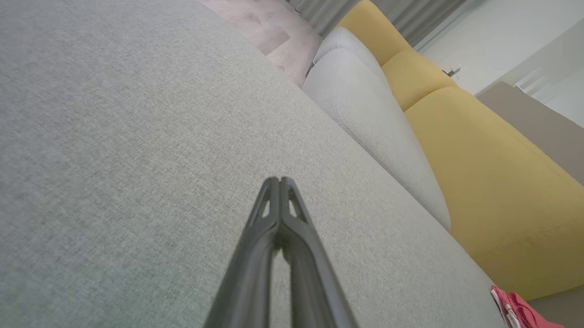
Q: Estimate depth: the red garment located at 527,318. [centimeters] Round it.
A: approx. 41 cm
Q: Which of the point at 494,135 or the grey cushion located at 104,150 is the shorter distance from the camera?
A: the grey cushion located at 104,150
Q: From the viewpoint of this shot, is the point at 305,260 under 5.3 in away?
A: yes
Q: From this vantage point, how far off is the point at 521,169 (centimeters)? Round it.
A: approx. 80 cm
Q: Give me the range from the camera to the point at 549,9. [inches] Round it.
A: approx. 66 in
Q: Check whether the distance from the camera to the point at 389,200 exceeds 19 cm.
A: yes
